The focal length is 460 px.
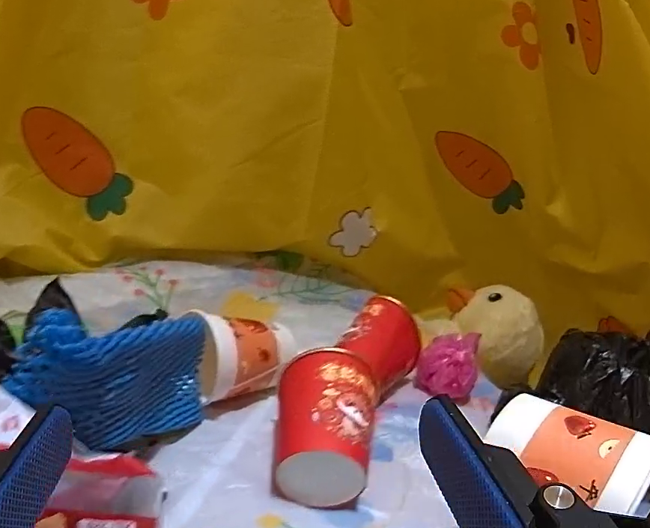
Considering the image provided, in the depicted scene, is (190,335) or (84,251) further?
(84,251)

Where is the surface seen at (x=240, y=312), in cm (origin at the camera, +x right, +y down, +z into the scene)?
(-9.0, 5.2, 48.2)

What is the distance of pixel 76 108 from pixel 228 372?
1.211ft

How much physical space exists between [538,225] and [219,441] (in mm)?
543

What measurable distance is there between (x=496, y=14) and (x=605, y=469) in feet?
1.752

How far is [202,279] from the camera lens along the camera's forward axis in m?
0.515

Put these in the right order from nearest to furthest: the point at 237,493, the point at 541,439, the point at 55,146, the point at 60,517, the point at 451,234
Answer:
the point at 60,517 < the point at 541,439 < the point at 237,493 < the point at 55,146 < the point at 451,234

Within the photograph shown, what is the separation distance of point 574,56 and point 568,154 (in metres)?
0.140

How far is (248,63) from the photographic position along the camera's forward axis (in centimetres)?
43.9

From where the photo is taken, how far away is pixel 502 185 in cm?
65.6

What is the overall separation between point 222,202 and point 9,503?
0.453m

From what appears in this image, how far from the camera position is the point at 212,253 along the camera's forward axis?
549 millimetres

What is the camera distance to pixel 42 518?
0.438 ft

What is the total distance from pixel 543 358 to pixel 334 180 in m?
0.442

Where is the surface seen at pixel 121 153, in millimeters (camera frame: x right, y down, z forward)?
(-234, -133, 487)

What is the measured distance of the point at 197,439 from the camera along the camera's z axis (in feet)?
0.922

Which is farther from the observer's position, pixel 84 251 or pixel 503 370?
pixel 503 370

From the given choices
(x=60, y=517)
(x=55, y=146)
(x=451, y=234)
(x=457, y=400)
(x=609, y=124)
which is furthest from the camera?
(x=451, y=234)

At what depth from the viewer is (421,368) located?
0.407 meters

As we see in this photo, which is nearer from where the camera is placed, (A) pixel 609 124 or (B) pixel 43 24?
(B) pixel 43 24

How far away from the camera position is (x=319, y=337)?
1.496ft

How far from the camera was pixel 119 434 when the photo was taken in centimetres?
20.4

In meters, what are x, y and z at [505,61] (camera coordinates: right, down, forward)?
(0.243, -0.259, 0.517)
